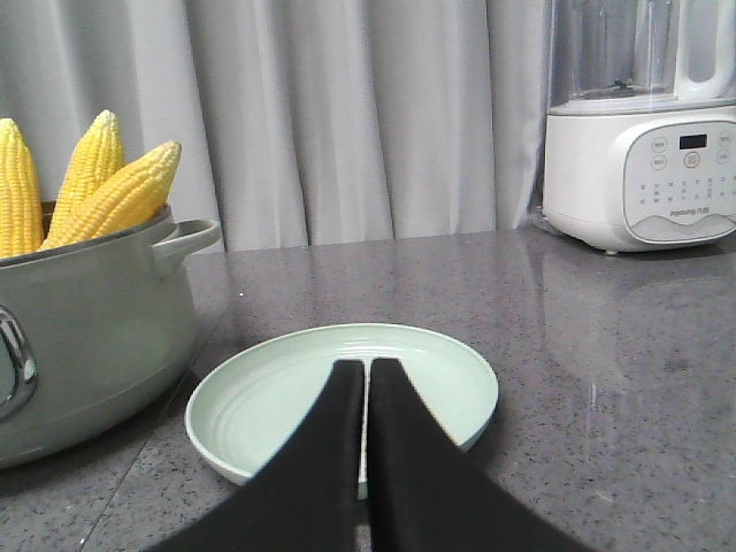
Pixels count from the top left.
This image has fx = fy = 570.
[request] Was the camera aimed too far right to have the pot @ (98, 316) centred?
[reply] Yes.
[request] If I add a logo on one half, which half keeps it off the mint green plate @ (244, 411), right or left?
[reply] Right.
